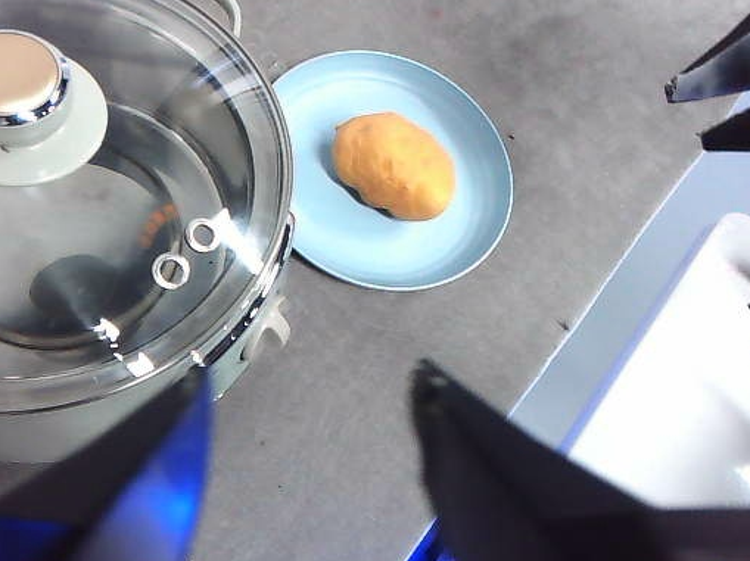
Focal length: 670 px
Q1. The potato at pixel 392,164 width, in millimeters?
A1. Somewhere near 64 millimeters.

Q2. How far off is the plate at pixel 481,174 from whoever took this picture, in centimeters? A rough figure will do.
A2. About 52 centimeters.

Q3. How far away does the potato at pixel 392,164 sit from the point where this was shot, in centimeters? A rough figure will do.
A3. Somewhere near 45 centimeters.

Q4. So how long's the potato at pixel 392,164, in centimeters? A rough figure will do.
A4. Probably 9 centimeters.

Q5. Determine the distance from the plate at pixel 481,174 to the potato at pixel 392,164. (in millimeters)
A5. They're about 104 millimeters apart.

